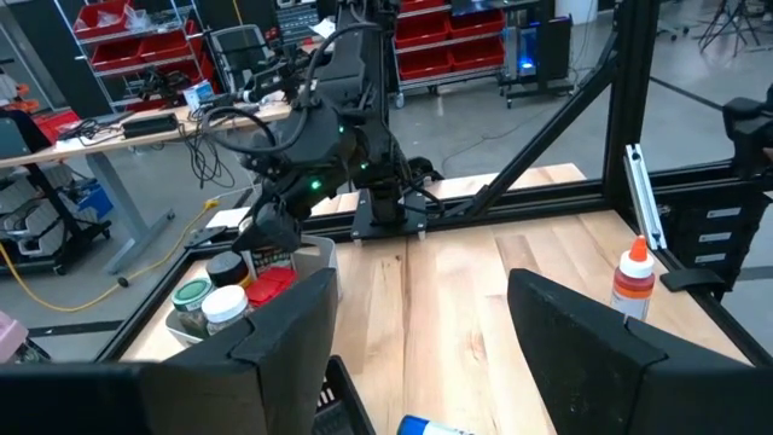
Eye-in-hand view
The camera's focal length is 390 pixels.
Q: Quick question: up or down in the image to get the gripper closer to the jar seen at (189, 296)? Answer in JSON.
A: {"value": "down"}
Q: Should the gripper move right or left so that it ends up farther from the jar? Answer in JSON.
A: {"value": "right"}
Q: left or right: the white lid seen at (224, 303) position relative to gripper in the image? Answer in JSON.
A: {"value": "left"}
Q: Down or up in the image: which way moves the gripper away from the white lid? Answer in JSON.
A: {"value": "up"}
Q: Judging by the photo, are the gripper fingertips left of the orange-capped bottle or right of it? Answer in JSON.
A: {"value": "left"}
